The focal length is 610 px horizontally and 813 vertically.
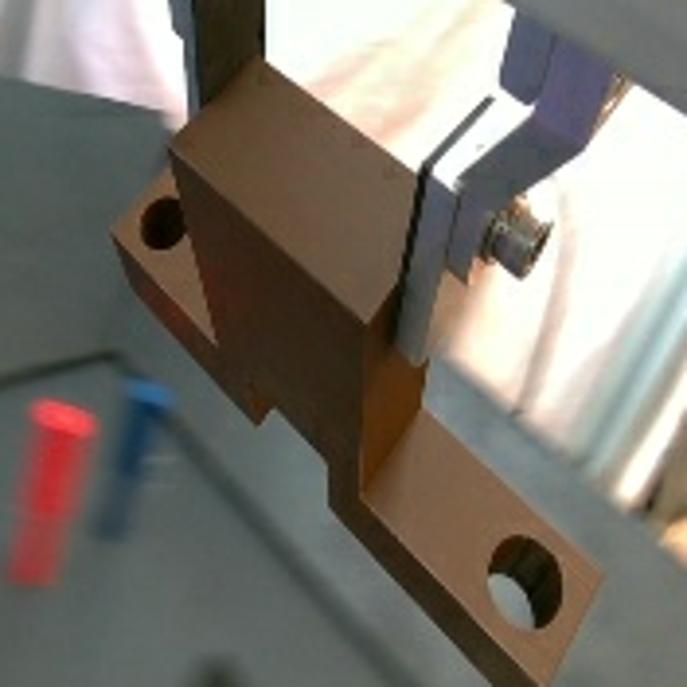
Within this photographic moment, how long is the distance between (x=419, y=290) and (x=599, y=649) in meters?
0.455

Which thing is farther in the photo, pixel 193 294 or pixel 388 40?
pixel 388 40

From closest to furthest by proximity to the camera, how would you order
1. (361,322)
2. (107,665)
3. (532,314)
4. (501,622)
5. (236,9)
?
(361,322) < (236,9) < (501,622) < (107,665) < (532,314)

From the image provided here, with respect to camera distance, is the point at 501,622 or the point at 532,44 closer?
the point at 532,44

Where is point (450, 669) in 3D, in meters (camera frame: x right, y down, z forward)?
(0.084, 0.192, 0.492)

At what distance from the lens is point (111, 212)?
0.615m

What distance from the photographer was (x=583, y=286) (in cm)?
59.7

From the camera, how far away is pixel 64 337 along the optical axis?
553 mm

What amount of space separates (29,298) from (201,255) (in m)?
0.432

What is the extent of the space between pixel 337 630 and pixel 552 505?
199 millimetres

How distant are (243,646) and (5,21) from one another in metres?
0.863

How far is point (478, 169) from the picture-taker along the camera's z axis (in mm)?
103

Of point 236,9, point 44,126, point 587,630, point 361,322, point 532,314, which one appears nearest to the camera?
point 361,322

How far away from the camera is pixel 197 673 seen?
1.321ft

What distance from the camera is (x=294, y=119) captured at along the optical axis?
0.143 m

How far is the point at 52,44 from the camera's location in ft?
3.236

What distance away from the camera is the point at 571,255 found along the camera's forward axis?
596 millimetres

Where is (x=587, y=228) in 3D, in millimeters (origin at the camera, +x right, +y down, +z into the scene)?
(223, -80, 587)

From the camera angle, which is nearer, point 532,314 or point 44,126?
point 44,126

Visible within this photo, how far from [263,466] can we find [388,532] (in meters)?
0.390

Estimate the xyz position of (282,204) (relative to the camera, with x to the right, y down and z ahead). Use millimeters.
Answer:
(-13, -23, 134)

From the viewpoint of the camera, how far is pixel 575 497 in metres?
0.541

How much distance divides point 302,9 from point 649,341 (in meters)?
0.423
